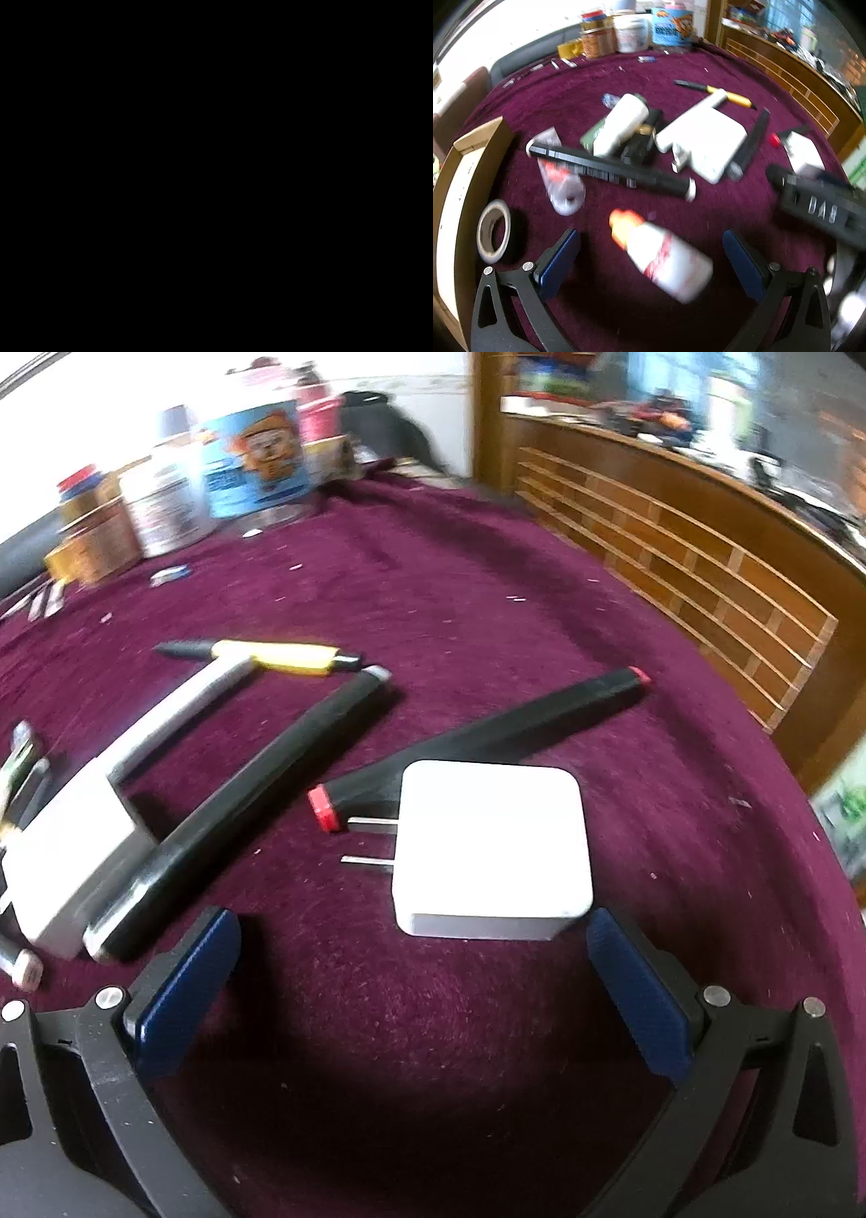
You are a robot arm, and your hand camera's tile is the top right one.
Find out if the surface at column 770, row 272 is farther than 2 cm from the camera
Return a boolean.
true
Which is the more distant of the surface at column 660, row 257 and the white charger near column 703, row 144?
the white charger near column 703, row 144
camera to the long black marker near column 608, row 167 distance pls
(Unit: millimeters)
114 mm
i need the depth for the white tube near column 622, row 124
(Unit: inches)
5.0 in
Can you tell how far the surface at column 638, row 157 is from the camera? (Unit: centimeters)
12.4 cm
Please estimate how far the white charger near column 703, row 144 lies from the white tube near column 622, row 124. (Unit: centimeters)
6.5 cm
